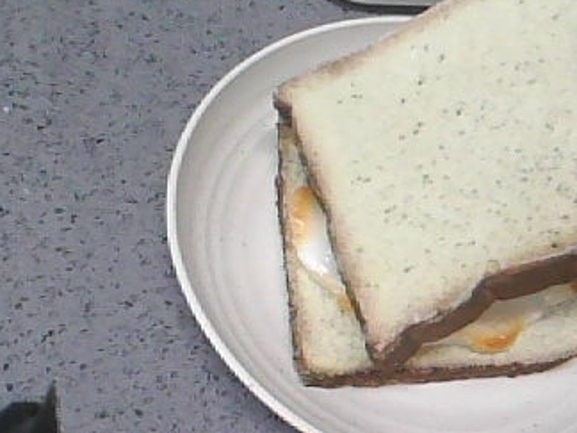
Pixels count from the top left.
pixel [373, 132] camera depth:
28.0 centimetres.
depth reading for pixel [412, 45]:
28.7 centimetres.
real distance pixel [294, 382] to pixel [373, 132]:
8.5 centimetres.
